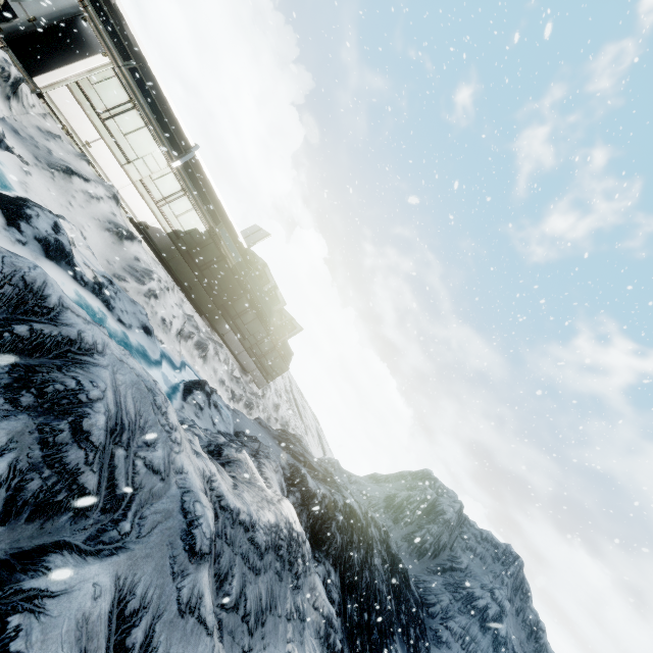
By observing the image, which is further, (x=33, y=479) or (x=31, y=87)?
(x=31, y=87)

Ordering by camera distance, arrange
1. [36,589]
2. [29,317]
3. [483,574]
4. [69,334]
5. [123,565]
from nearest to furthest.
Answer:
[36,589]
[123,565]
[29,317]
[69,334]
[483,574]

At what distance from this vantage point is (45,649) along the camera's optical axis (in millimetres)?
1463

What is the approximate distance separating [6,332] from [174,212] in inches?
600

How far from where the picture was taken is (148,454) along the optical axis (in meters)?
2.77

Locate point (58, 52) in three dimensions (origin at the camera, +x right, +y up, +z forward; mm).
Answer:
(-9536, 9754, 11625)

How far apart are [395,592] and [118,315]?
20.2 m

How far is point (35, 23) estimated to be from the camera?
1096 centimetres

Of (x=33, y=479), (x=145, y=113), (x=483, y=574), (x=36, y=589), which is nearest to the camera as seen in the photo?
(x=36, y=589)

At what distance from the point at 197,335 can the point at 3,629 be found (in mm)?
13779

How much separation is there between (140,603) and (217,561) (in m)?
1.45

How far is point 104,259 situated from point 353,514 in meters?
12.8

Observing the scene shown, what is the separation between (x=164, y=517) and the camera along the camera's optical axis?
8.54 ft

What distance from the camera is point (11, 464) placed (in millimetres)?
1873

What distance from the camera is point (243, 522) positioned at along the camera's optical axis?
154 inches

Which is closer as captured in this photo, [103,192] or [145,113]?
[103,192]

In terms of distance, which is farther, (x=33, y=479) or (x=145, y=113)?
(x=145, y=113)

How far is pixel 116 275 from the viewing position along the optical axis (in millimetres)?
10281

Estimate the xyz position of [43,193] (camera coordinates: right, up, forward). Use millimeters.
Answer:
(-7595, 3572, 8758)

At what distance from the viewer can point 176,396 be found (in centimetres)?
939

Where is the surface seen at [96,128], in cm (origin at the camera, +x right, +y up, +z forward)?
(-908, 783, 1288)

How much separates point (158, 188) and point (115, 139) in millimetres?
2245

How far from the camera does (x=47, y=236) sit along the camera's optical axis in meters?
6.71
